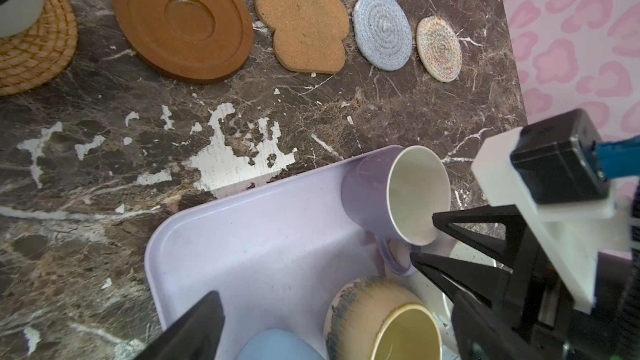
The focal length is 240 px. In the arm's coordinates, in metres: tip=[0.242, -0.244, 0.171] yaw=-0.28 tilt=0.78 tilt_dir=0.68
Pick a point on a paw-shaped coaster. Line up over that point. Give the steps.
Paw-shaped coaster: at (297, 8)
Where the gripper would land: (251, 247)
Error right in the image ≈ 0.039 m
Error up in the image ≈ 0.247 m
Image right, in the arm's axes = (cos(yaw), sin(yaw)) = (cos(-0.28), sin(-0.28)) = (0.961, -0.276)
Image up, in the arm's axes = (-sin(yaw), cos(yaw)) = (0.276, 0.961)
Move = error right × image right + error up × image up = 0.039 × (0.961, -0.276) + 0.247 × (0.276, 0.961) = (0.106, 0.227) m
New position = tip + move = (0.242, -0.244) + (0.106, 0.227) = (0.348, -0.017) m
Distance to move = √(0.106² + 0.227²) = 0.251 m
Lined up before the move (within 0.02 m)? 0.251 ≥ 0.02, so no
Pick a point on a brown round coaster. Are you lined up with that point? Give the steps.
Brown round coaster: at (183, 15)
Where the gripper would land: (251, 247)
Error right in the image ≈ -0.070 m
Error up in the image ≈ 0.197 m
Image right, in the arm's axes = (cos(yaw), sin(yaw)) = (cos(-0.28), sin(-0.28)) = (0.961, -0.276)
Image up, in the arm's axes = (-sin(yaw), cos(yaw)) = (0.276, 0.961)
Move = error right × image right + error up × image up = -0.070 × (0.961, -0.276) + 0.197 × (0.276, 0.961) = (-0.013, 0.209) m
New position = tip + move = (0.242, -0.244) + (-0.013, 0.209) = (0.229, -0.035) m
Distance to move = √((-0.013)² + 0.209²) = 0.209 m
Lined up (within 0.02 m)? 0.209 ≥ 0.02, so no
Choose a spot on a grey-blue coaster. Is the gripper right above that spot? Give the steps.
Grey-blue coaster: at (381, 24)
Where the gripper would land: (251, 247)
Error right in the image ≈ 0.161 m
Error up in the image ≈ 0.271 m
Image right, in the arm's axes = (cos(yaw), sin(yaw)) = (cos(-0.28), sin(-0.28)) = (0.961, -0.276)
Image up, in the arm's axes = (-sin(yaw), cos(yaw)) = (0.276, 0.961)
Move = error right × image right + error up × image up = 0.161 × (0.961, -0.276) + 0.271 × (0.276, 0.961) = (0.230, 0.216) m
New position = tip + move = (0.242, -0.244) + (0.230, 0.216) = (0.472, -0.028) m
Distance to move = √(0.230² + 0.216²) = 0.316 m
Lined up (within 0.02 m)? 0.316 ≥ 0.02, so no
